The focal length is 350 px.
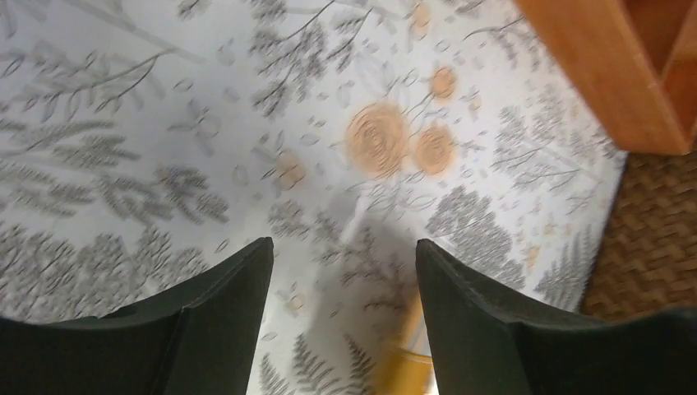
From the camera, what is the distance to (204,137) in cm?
14.3

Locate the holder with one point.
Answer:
(406, 374)

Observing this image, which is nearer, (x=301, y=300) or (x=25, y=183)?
(x=25, y=183)

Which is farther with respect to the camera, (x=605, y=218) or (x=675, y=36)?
(x=605, y=218)

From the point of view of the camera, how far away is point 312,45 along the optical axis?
0.16 meters

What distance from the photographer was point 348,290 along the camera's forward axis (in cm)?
19.4

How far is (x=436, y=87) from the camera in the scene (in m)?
0.20

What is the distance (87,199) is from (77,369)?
0.10 m

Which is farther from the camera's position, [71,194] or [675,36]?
[675,36]

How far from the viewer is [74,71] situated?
119 millimetres

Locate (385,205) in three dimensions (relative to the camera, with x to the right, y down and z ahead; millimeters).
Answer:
(19, 2, 197)

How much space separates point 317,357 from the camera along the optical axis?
0.631 feet

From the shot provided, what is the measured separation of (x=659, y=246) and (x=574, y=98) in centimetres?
15.3

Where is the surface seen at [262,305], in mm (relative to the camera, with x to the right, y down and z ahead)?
(-33, 40, 134)

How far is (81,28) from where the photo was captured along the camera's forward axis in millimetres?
118

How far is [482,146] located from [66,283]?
22.5cm

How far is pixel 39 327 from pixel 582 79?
12.46 inches

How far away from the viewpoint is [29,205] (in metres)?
0.12
